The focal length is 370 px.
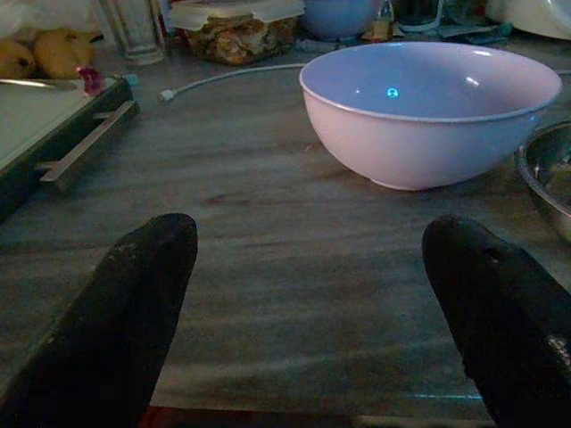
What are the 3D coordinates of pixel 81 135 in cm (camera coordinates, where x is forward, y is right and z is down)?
(29.5, -17.2, -6.7)

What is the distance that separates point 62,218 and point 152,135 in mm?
110

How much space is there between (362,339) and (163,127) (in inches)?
9.83

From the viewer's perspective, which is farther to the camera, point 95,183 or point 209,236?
point 95,183

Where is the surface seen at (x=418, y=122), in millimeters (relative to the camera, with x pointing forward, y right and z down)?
(154, 55, -40)

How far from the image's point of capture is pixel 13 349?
15.0cm

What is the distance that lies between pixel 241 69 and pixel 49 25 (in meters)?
0.216

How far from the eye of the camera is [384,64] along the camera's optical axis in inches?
10.11

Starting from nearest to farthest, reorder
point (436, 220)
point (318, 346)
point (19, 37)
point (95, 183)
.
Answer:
point (436, 220), point (318, 346), point (95, 183), point (19, 37)

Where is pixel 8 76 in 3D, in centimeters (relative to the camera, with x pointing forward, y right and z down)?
(38.7, -30.6, -15.3)

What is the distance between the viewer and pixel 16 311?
165 mm

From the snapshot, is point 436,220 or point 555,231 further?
point 555,231

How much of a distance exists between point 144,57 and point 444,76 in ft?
1.300

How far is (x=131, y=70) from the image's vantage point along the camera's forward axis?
1.495ft

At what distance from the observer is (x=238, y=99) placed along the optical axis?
0.351 m

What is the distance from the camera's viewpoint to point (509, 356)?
0.064 meters

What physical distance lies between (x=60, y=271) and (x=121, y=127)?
16.4 cm

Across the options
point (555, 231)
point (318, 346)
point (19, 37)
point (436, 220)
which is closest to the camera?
point (436, 220)

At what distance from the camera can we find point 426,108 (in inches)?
9.89

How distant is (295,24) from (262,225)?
36.7 centimetres

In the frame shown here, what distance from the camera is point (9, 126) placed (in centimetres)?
27.1

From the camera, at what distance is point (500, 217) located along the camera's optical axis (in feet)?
0.638

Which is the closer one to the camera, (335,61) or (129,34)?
(335,61)
